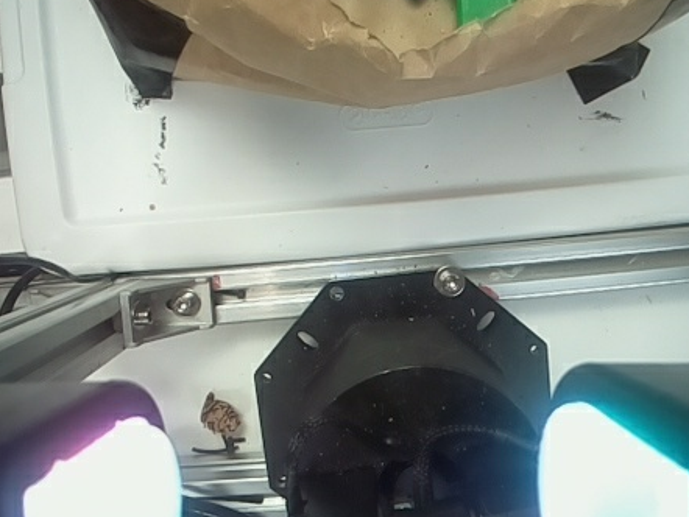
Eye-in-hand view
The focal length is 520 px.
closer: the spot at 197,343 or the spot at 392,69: The spot at 392,69
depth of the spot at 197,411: 28.1 cm
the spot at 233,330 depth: 28.0 cm
